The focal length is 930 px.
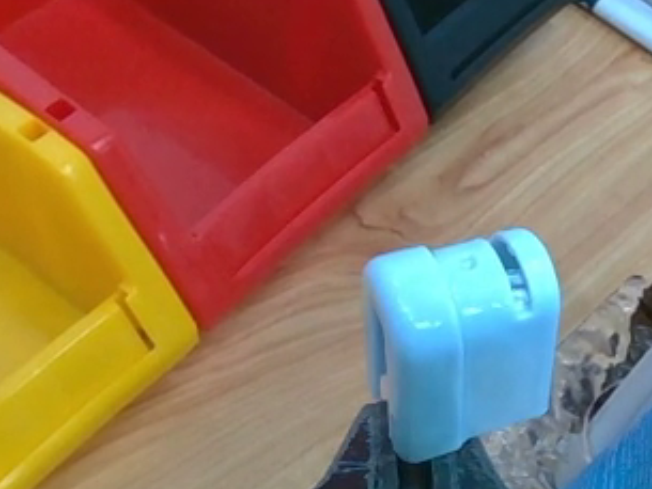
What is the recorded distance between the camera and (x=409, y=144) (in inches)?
13.55

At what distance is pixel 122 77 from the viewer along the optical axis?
0.389m

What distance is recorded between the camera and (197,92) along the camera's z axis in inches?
15.20

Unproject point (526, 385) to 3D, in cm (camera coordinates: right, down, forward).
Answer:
(2.5, 1.7, 11.2)

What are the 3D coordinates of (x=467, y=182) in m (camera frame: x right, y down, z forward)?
(0.057, -0.025, 0.371)

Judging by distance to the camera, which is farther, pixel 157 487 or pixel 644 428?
pixel 157 487

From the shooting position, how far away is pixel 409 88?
340 millimetres

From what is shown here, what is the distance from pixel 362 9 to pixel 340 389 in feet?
0.427

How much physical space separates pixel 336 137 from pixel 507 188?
0.277 ft

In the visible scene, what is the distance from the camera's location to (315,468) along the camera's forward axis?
296mm

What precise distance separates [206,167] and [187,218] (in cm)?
2.6

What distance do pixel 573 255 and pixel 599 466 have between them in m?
0.197

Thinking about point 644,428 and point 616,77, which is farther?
point 616,77

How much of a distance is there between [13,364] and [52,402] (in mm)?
52

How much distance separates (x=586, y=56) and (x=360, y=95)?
14.3cm

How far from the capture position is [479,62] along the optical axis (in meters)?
0.365

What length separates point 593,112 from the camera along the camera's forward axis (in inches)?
15.74

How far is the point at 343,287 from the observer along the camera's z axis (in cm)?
33.8

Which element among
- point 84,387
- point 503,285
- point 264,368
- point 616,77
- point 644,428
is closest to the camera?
point 503,285

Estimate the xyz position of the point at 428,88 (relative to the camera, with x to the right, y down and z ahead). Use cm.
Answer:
(3.9, -5.7, 34.6)

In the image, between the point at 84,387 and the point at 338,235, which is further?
the point at 338,235

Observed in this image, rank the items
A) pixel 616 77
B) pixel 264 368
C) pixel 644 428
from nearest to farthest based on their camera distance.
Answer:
pixel 644 428 → pixel 264 368 → pixel 616 77

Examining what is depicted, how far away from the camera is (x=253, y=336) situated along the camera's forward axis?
0.324m
